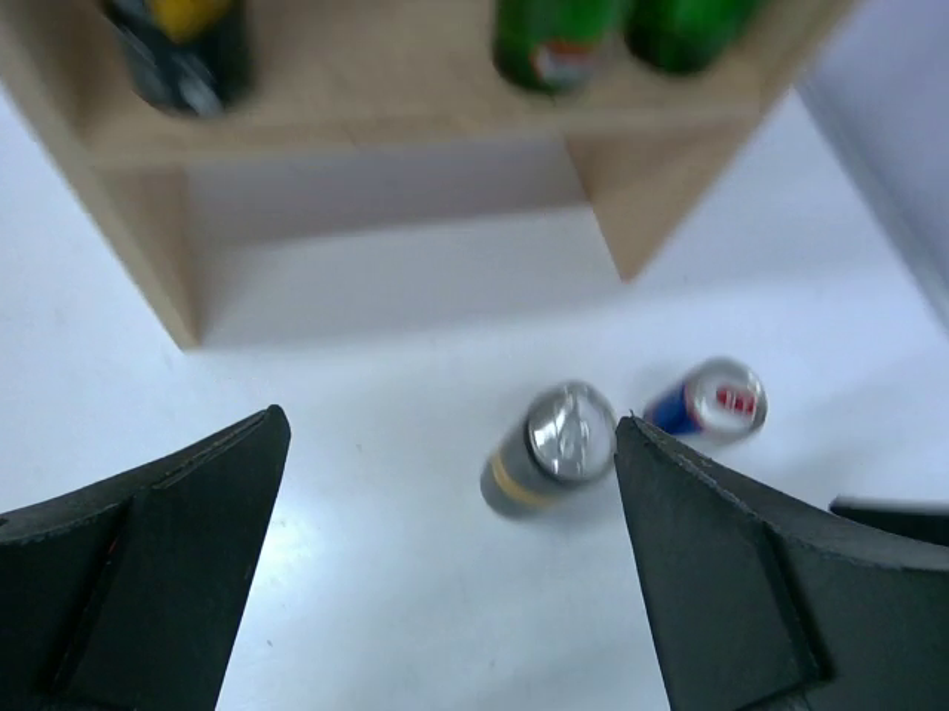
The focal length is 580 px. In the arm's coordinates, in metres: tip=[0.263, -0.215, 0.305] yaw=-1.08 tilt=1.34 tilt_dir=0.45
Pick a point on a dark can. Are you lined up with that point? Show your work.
Dark can: at (558, 451)
Going straight down, the gripper lands at: (380, 560)
Gap right in the picture ≈ 0.082 m
Gap up in the picture ≈ 0.043 m
Picture right, in the arm's axes = (cos(yaw), sin(yaw)) = (cos(-1.08), sin(-1.08)) = (0.471, -0.882)
Picture up, in the arm's axes = (-sin(yaw), cos(yaw)) = (0.882, 0.471)
Move = gap right × picture right + gap up × picture up = 0.082 × (0.471, -0.882) + 0.043 × (0.882, 0.471) = (0.077, -0.052) m
Target = tip + move = (0.263, -0.215) + (0.077, -0.052) = (0.340, -0.267) m
Length of the move = √(0.077² + (-0.052)²) = 0.093 m
Lined up (within 0.02 m)? 0.093 ≥ 0.02, so no
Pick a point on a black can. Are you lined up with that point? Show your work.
Black can: at (193, 73)
Going straight down, the gripper lands at: (380, 560)
Gap right in the picture ≈ -0.108 m
Gap up in the picture ≈ 0.165 m
Picture right, in the arm's axes = (cos(yaw), sin(yaw)) = (cos(-1.08), sin(-1.08)) = (0.471, -0.882)
Picture up, in the arm's axes = (-sin(yaw), cos(yaw)) = (0.882, 0.471)
Move = gap right × picture right + gap up × picture up = -0.108 × (0.471, -0.882) + 0.165 × (0.882, 0.471) = (0.095, 0.173) m
Target = tip + move = (0.263, -0.215) + (0.095, 0.173) = (0.358, -0.042) m
Length of the move = √(0.095² + 0.173²) = 0.197 m
Lined up (within 0.02 m)? 0.197 ≥ 0.02, so no
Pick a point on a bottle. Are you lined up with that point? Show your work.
Bottle: at (676, 36)
Going straight down, the gripper lands at: (380, 560)
Gap right in the picture ≈ 0.127 m
Gap up in the picture ≈ 0.255 m
Picture right, in the arm's axes = (cos(yaw), sin(yaw)) = (cos(-1.08), sin(-1.08)) = (0.471, -0.882)
Picture up, in the arm's axes = (-sin(yaw), cos(yaw)) = (0.882, 0.471)
Move = gap right × picture right + gap up × picture up = 0.127 × (0.471, -0.882) + 0.255 × (0.882, 0.471) = (0.285, 0.008) m
Target = tip + move = (0.263, -0.215) + (0.285, 0.008) = (0.548, -0.207) m
Length of the move = √(0.285² + 0.008²) = 0.285 m
Lined up (within 0.02 m)? 0.285 ≥ 0.02, so no
